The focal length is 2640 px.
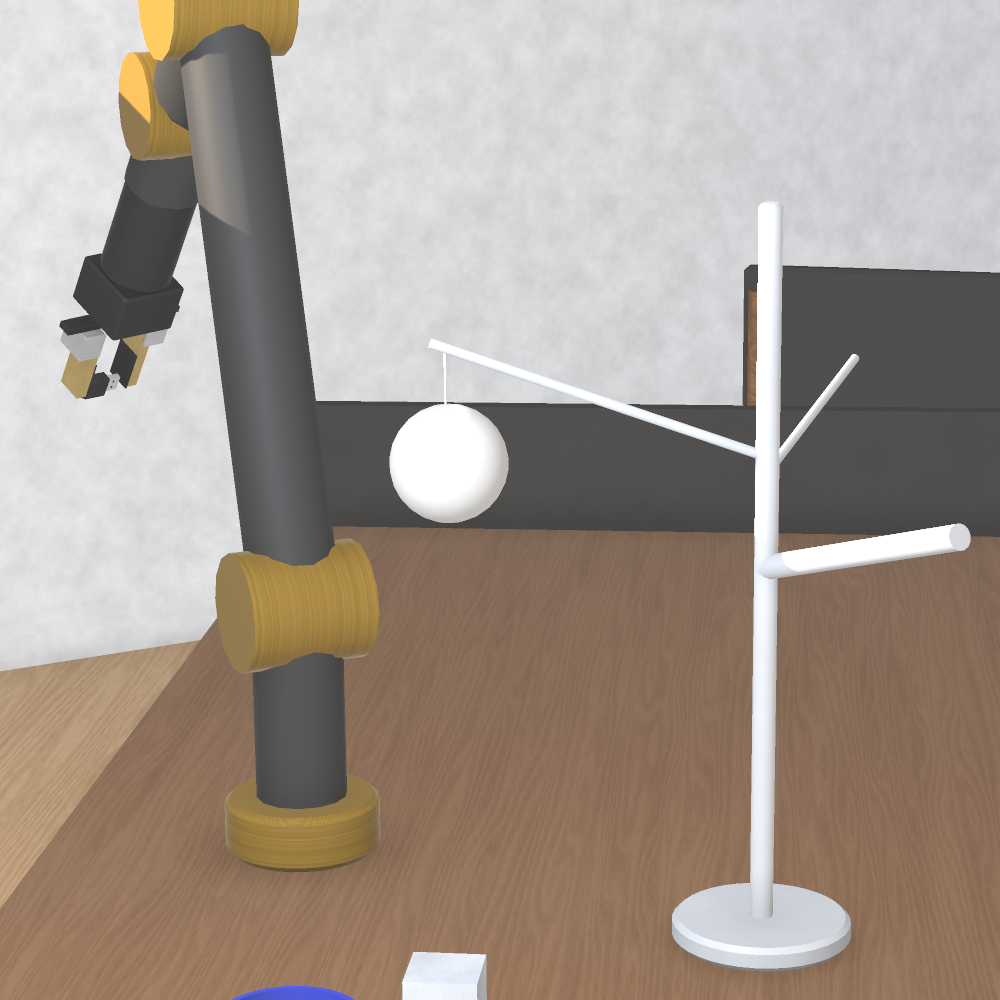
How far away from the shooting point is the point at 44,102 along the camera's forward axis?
4.376 metres

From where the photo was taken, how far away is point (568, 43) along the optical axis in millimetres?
4825

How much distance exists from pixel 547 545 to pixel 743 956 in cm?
94.7

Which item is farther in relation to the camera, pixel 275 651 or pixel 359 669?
pixel 359 669

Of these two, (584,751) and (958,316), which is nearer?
(584,751)

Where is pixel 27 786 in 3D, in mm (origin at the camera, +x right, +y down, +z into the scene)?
(-710, 431, 3974)

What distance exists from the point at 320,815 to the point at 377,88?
318.4cm

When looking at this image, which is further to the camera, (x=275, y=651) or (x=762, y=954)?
(x=275, y=651)

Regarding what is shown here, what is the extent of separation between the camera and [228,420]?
1616 millimetres

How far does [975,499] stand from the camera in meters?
2.389

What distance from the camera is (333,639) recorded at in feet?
5.253

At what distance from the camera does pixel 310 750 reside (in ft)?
5.306

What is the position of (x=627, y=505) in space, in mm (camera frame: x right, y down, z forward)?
(117, 5, 2424)

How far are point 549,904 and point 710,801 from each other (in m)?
0.204

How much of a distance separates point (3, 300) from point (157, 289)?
101.72 inches

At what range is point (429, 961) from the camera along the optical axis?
138.8 cm

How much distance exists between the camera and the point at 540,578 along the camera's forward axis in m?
2.272
